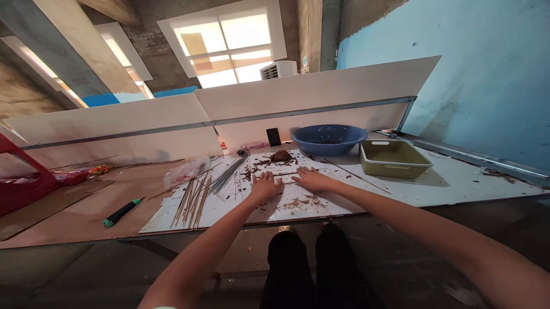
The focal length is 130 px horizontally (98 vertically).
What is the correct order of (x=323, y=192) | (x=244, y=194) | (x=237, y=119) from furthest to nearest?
1. (x=237, y=119)
2. (x=244, y=194)
3. (x=323, y=192)

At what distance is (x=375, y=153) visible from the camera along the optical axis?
696 millimetres

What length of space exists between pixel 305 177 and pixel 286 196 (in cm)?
11.1

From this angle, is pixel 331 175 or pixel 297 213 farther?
pixel 331 175

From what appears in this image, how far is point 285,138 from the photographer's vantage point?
1178 millimetres

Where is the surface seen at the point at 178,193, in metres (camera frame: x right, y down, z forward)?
(-0.422, 0.235, 0.602)

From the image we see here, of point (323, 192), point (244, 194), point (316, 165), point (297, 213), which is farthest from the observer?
point (316, 165)

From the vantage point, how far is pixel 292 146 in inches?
36.43

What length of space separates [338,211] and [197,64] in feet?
16.792

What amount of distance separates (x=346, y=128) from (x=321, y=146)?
0.262m

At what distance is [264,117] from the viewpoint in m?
0.786

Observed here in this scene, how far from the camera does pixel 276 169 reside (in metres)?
0.654

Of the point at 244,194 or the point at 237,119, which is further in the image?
the point at 237,119

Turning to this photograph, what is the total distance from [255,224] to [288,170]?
0.326 meters

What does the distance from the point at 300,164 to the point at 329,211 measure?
31.7 centimetres

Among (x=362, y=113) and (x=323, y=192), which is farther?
(x=362, y=113)

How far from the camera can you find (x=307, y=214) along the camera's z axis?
397mm

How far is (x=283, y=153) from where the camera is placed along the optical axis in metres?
0.731

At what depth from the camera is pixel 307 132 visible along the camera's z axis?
872 mm

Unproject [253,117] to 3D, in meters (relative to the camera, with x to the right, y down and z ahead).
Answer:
(-0.109, -0.294, 0.789)

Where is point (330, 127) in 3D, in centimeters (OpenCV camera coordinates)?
(36.3, -22.1, 82.3)

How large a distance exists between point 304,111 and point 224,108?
1.534ft

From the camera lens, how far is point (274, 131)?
0.915 m
